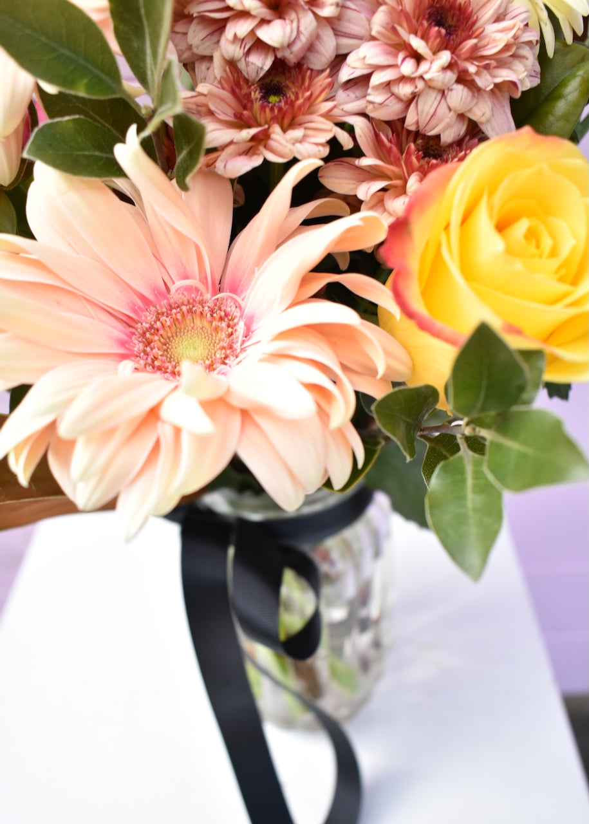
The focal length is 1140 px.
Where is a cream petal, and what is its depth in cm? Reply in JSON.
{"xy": [167, 215], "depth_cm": 33.0}
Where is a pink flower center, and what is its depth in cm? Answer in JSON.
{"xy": [188, 334], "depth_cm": 39.0}
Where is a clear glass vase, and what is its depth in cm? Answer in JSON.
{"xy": [338, 605], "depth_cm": 55.5}
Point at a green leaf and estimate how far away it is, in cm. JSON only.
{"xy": [465, 511], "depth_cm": 31.4}
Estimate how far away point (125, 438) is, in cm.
31.4
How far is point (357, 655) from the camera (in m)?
0.58
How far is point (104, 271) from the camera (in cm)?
35.0
